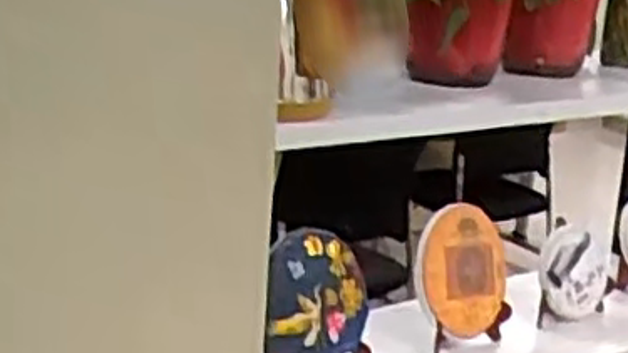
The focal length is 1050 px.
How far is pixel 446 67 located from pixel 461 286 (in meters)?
0.304

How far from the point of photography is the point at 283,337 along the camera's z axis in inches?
47.73

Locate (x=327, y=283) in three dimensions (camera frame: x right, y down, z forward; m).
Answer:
(0.016, 0.129, 1.266)

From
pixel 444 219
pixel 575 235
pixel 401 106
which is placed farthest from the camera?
pixel 575 235

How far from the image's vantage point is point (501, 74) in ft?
4.698

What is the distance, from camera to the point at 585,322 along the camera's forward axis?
1.581m

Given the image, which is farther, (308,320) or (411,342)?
(411,342)

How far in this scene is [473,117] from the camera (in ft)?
3.955

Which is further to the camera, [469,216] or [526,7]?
[469,216]

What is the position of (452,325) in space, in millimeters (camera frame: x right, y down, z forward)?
(189, 203, 1426)

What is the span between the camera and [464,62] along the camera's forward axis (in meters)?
1.345

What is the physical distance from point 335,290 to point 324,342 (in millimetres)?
64

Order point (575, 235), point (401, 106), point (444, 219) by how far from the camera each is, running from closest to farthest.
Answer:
point (401, 106) < point (444, 219) < point (575, 235)

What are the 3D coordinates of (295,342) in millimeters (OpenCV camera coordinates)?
(-21, 193, 1225)

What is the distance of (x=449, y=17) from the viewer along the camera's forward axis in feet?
4.135

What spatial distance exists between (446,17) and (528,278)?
1.935 feet

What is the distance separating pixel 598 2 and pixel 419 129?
0.422 m

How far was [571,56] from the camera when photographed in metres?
1.471

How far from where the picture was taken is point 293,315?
1226 millimetres

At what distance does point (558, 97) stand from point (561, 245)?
12.35 inches

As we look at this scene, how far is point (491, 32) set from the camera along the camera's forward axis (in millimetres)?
1288

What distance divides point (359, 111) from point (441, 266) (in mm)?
378

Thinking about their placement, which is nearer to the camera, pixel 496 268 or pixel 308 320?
pixel 308 320
